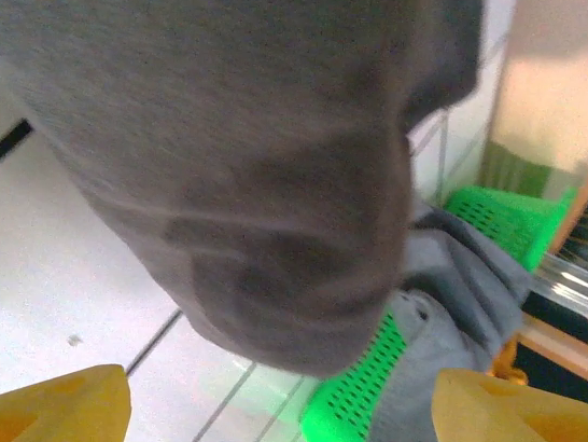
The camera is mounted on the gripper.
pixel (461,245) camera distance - 353 mm
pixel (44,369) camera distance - 133 mm
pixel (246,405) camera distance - 278 mm
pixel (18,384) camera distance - 128 mm
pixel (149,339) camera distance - 168 mm
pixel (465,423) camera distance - 80 mm
